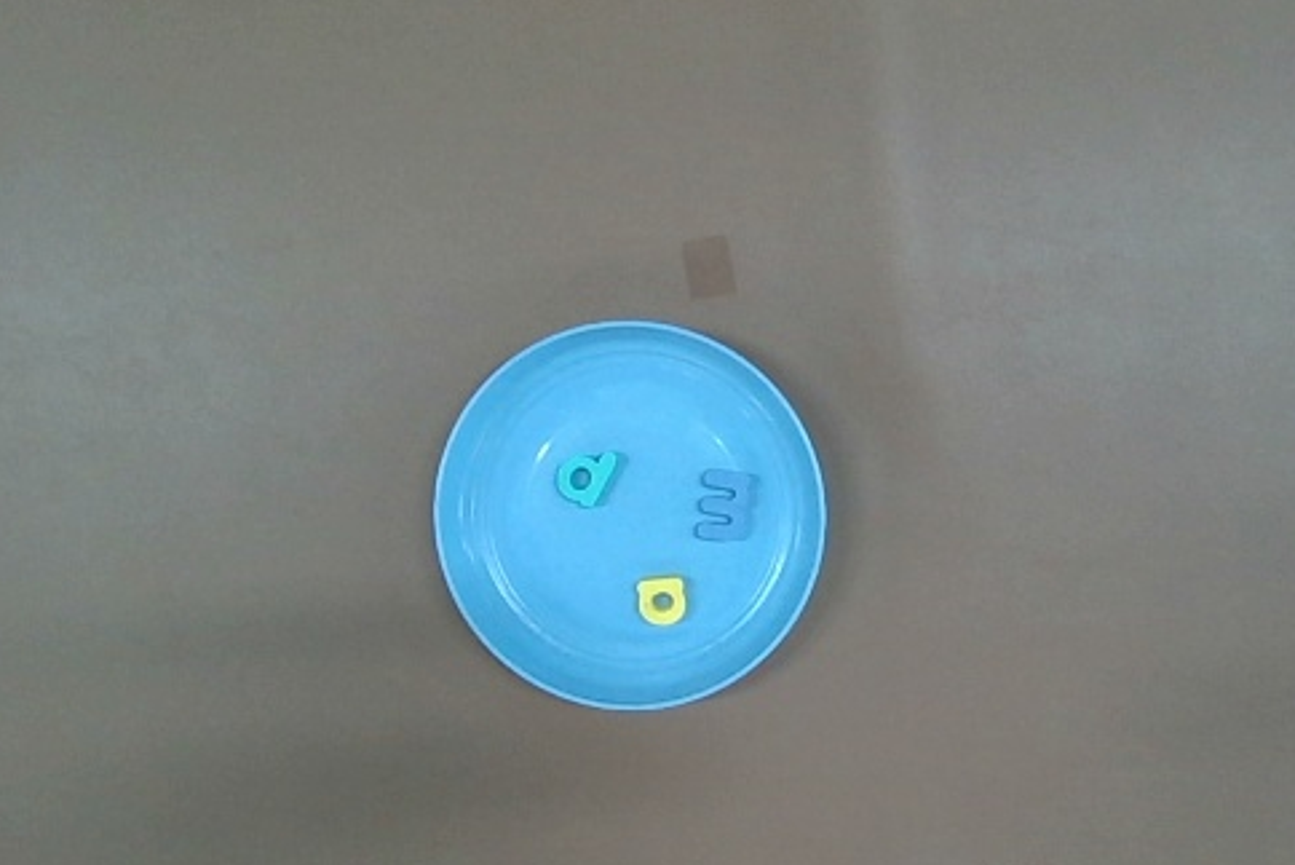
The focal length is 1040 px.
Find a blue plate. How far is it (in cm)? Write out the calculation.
Position in the image: (523, 577)
Opposite edges: (434, 516), (828, 516)
Span in the image = 828 − 434 = 394 px
True span ≈ 19.9 cm
Distance from the camera = focal length × true span / span in the image = 1040 × 19.9 / 394 = 52.5 cm
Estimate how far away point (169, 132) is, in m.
0.531
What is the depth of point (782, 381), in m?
0.544
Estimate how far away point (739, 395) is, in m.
0.534
